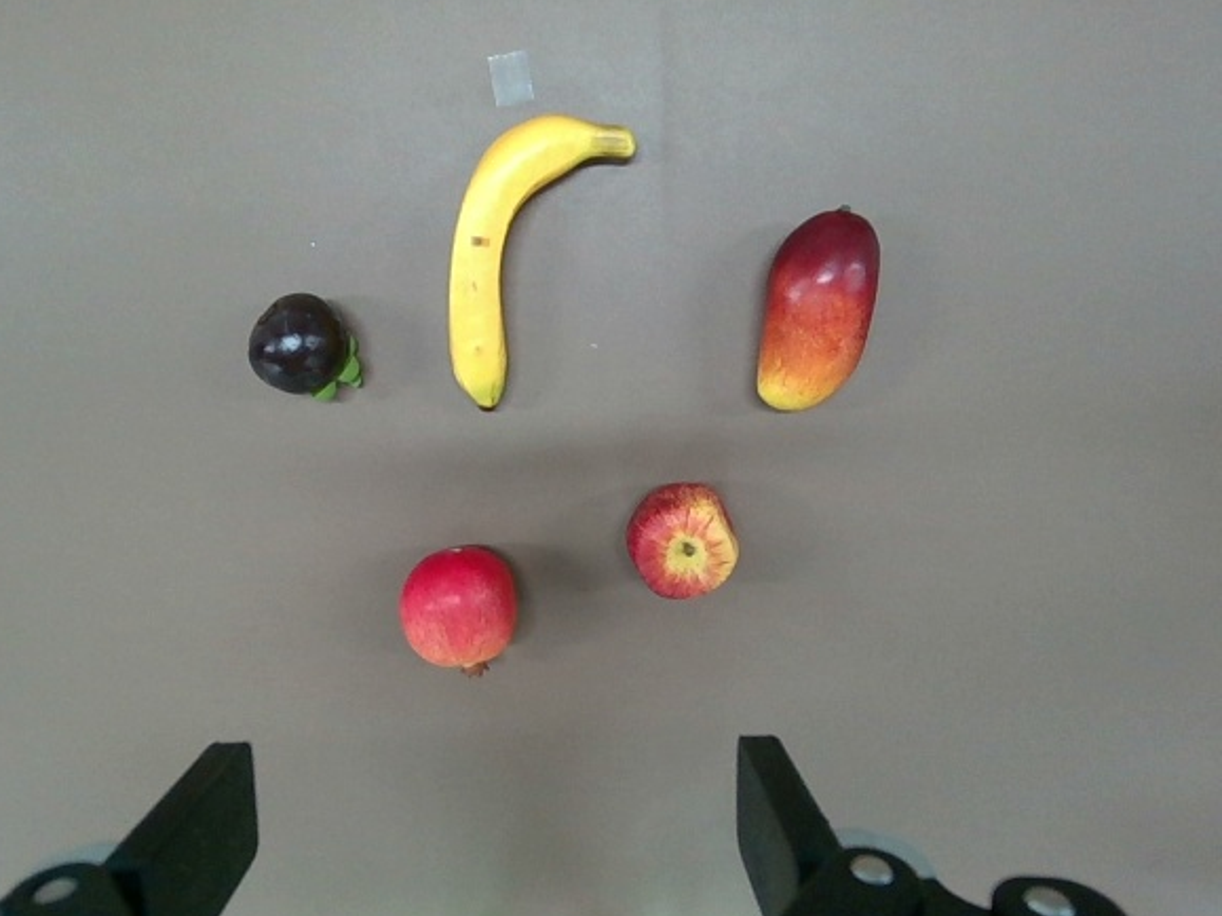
Reading this photo left to right like a line of text, which comes first, the dark purple fruit at 300,349 or the banana? The dark purple fruit
If the apple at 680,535 and the dark purple fruit at 300,349 traded places, would the dark purple fruit at 300,349 end up to the left or right of the apple? Right
